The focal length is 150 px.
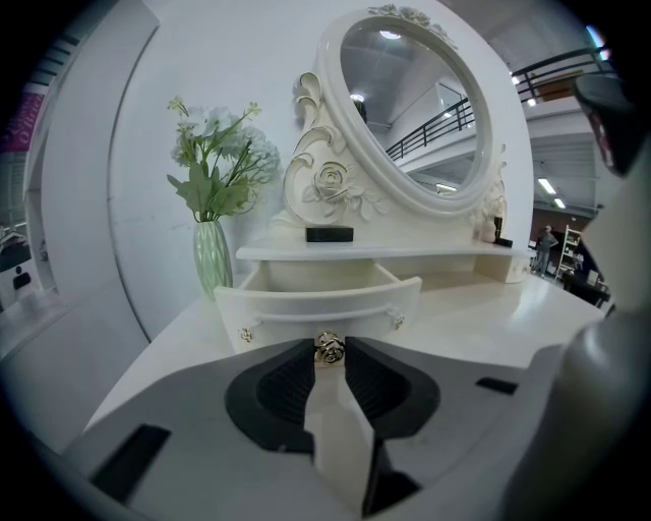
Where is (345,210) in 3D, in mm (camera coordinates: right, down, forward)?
(34, -95, 274)

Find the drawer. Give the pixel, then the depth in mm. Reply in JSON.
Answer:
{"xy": [304, 302], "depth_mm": 102}

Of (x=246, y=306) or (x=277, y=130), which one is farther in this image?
(x=277, y=130)

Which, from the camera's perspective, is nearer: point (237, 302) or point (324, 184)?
point (237, 302)

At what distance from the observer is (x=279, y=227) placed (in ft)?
0.90

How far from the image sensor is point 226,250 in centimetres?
20.7

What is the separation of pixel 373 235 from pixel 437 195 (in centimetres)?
16.9

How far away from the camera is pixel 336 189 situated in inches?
9.52

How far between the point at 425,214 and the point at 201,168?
1.282ft

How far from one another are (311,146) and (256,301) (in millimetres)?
272

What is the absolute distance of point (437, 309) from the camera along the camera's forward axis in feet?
0.65

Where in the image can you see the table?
[478, 311]

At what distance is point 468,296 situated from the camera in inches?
8.75

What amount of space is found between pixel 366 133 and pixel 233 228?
0.31 metres

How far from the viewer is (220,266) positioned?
197 millimetres

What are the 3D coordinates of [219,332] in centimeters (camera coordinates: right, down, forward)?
(-13.2, 8.7, 15.6)

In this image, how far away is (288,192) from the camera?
254 millimetres

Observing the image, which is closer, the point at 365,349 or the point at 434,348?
the point at 365,349

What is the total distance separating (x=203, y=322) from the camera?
16.8 cm
